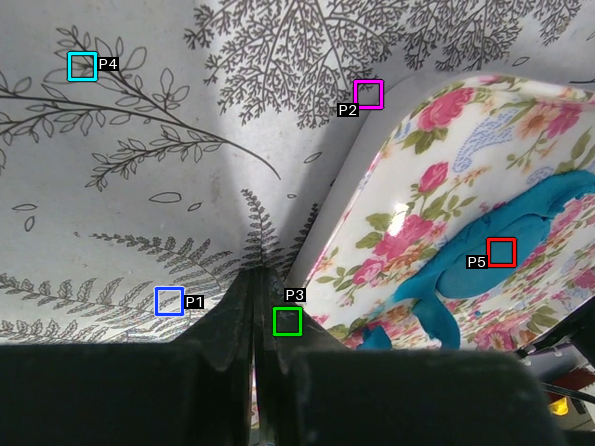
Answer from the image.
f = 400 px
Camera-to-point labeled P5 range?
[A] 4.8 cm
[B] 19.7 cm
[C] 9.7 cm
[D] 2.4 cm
B
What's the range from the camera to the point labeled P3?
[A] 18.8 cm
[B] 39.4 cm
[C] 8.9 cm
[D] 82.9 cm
C
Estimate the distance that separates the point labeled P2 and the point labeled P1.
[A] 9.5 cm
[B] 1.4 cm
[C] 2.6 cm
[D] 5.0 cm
A
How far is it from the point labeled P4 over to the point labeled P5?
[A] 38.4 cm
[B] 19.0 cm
B
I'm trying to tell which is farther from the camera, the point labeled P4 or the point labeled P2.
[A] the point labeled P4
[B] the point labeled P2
B
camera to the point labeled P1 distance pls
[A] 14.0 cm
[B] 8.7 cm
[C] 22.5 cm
A
